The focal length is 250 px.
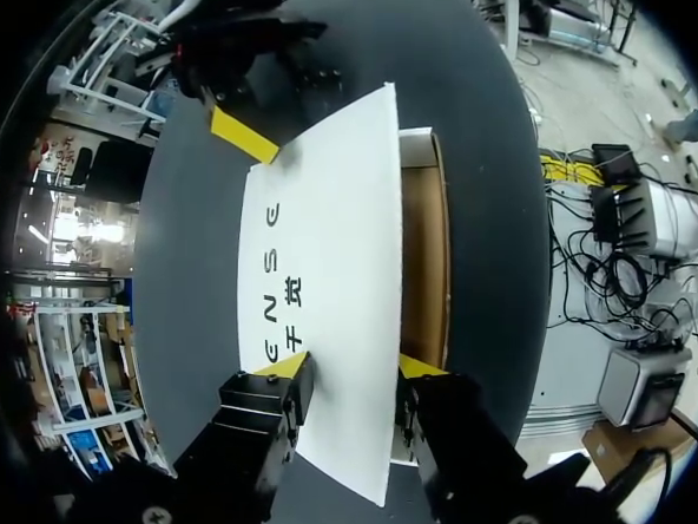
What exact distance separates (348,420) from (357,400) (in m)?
0.01

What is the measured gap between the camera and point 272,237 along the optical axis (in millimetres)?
150

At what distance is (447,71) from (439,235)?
0.15 metres

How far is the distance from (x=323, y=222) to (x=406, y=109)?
13.5 cm

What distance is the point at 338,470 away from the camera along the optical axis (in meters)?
0.10

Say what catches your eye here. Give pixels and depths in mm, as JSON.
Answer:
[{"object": "white box", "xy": [328, 236], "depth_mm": 115}]

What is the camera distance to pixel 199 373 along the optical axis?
0.889ft

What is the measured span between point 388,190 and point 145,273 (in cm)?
51.1

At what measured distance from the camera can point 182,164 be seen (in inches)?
13.20

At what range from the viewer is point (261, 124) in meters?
0.10

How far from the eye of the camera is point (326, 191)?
118mm

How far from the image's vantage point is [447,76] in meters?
0.16

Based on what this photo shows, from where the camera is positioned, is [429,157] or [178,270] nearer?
[429,157]

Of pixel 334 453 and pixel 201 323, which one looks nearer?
pixel 334 453

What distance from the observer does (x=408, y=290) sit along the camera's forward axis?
0.521ft

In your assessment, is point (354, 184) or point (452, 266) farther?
point (452, 266)

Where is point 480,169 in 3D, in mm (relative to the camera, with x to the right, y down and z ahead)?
(92, -65, 148)

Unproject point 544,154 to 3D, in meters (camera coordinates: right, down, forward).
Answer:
(0.754, -0.423, 0.672)
